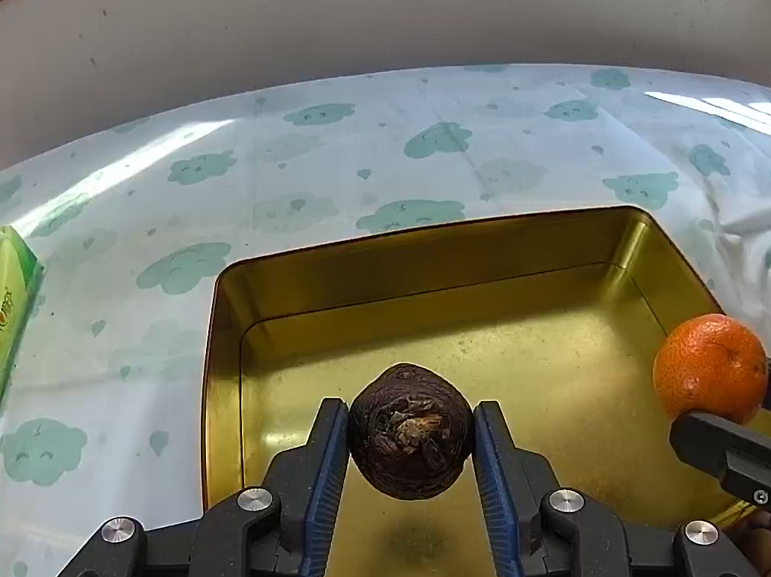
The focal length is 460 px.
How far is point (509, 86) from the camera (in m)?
0.452
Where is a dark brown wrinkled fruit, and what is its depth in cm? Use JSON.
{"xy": [411, 431], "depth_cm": 10.9}
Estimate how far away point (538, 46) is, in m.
0.571
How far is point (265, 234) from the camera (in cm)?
30.2
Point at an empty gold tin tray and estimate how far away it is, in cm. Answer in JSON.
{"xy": [331, 293], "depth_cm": 24.9}
